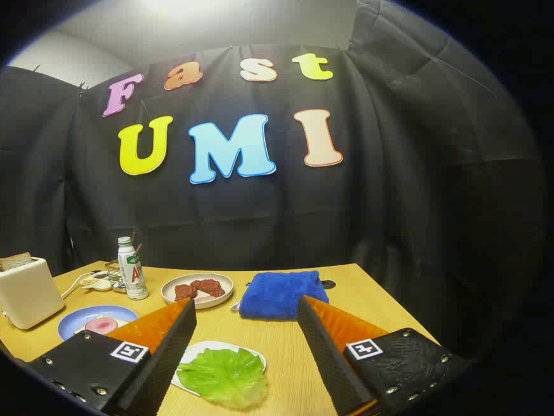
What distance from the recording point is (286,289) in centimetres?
42.4

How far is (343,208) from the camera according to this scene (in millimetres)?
818

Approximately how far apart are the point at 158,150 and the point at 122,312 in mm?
788

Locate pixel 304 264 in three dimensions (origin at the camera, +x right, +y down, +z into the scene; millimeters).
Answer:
(117, 259, 812)

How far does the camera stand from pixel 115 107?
781mm

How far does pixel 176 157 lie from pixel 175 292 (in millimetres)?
639

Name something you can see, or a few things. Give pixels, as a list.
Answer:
- leafy greens (223, 376)

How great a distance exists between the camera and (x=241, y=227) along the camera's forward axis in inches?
31.58

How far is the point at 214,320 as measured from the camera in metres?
0.378

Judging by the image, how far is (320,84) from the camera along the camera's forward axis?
0.816 m

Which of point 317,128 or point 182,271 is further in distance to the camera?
point 317,128

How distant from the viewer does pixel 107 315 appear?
0.949 feet

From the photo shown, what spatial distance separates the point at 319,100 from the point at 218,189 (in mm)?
647

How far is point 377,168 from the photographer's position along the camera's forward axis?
804 mm

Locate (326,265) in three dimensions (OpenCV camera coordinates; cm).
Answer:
(21.0, 26.9, 81.8)

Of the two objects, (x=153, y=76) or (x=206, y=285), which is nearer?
(x=206, y=285)

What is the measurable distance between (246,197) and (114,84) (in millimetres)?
1251

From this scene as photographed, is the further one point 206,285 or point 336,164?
point 336,164
